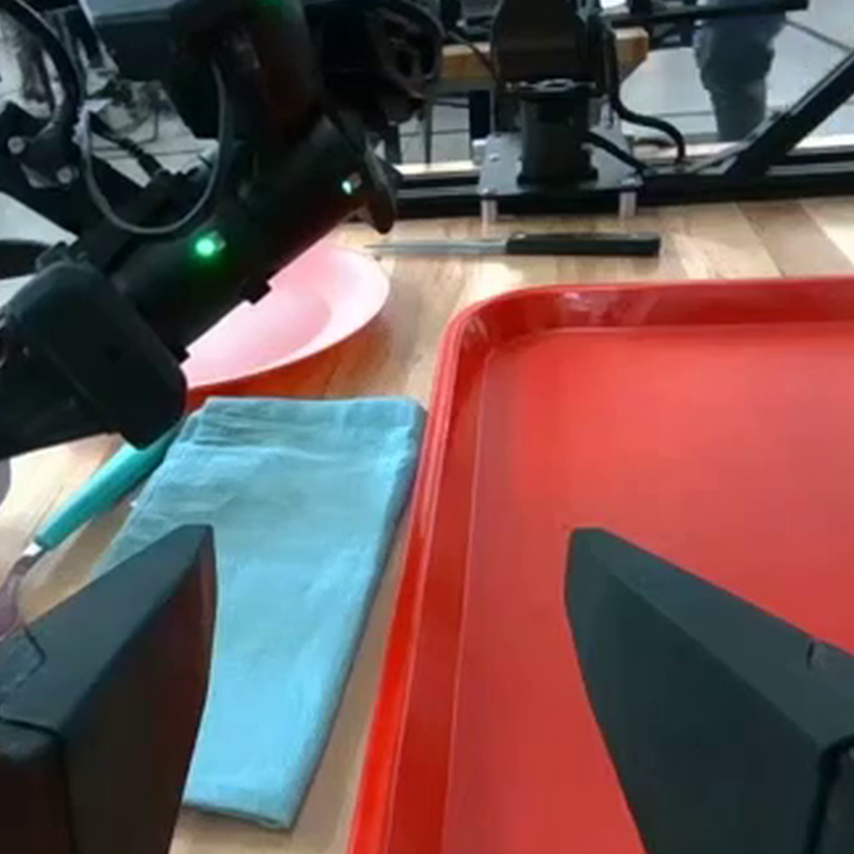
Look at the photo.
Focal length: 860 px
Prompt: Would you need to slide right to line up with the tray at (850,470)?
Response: yes

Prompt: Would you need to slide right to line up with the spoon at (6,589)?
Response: no

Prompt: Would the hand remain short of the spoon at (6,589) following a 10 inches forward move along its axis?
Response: no

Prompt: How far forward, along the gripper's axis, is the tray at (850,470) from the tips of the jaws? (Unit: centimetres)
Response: 22.9

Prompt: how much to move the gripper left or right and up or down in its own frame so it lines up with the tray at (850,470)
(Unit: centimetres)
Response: right: 20.7, down: 8.3

